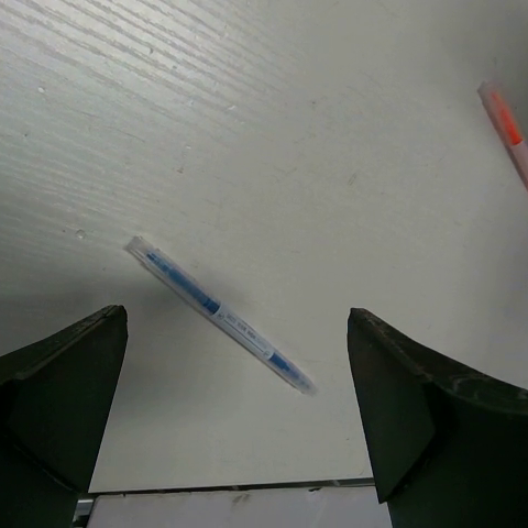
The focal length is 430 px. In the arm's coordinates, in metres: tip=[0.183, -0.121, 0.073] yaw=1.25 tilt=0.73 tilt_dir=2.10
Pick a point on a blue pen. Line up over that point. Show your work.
Blue pen: pixel (150, 255)
Where the gripper would land: (170, 262)
Error right in the image ≈ -0.009 m
Error up in the image ≈ 0.004 m
Image right, in the arm's axes = (cos(yaw), sin(yaw)) = (cos(1.25), sin(1.25)) = (0.315, 0.949)
Image up, in the arm's axes = (-sin(yaw), cos(yaw)) = (-0.949, 0.315)
Move = error right · image right + error up · image up = -0.009 · (0.315, 0.949) + 0.004 · (-0.949, 0.315) = (-0.007, -0.007) m
Target = tip + move = (0.183, -0.121) + (-0.007, -0.007) = (0.176, -0.128) m
Length of the move = √((-0.007)² + (-0.007)²) = 0.010 m
Already lined up (within 0.02 m)? 0.010 < 0.02, so yes
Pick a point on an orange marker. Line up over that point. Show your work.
Orange marker: pixel (496, 107)
Where the gripper would land: (170, 262)
Error right in the image ≈ 0.219 m
Error up in the image ≈ 0.067 m
Image right, in the arm's axes = (cos(yaw), sin(yaw)) = (cos(1.25), sin(1.25)) = (0.315, 0.949)
Image up, in the arm's axes = (-sin(yaw), cos(yaw)) = (-0.949, 0.315)
Move = error right · image right + error up · image up = 0.219 · (0.315, 0.949) + 0.067 · (-0.949, 0.315) = (0.005, 0.229) m
Target = tip + move = (0.183, -0.121) + (0.005, 0.229) = (0.188, 0.108) m
Length of the move = √(0.005² + 0.229²) = 0.229 m
Already lined up (within 0.02 m)? 0.229 ≥ 0.02, so no
